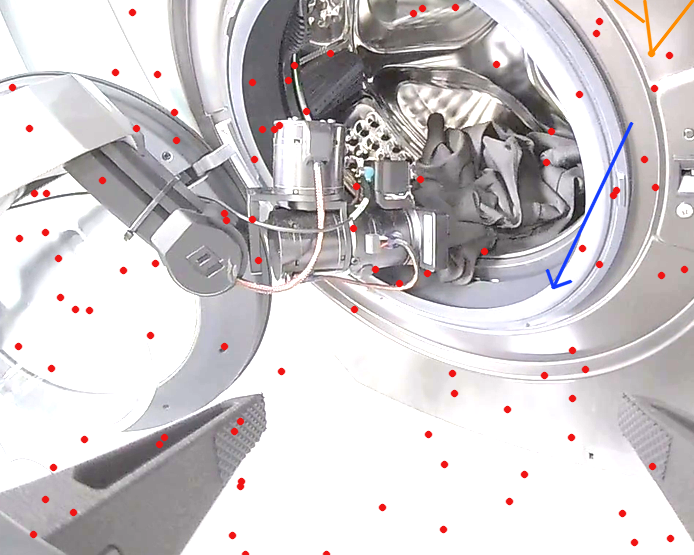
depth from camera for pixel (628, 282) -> Around 19.0 cm.
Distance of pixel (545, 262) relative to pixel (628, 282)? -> Around 10.8 cm.
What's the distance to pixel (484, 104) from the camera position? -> Around 45.5 cm.
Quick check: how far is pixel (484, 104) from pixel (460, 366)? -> Around 34.3 cm.
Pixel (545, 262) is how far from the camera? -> Around 29.6 cm.
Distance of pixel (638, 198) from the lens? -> Around 15.0 cm.
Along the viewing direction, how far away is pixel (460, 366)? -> Around 39.6 cm.
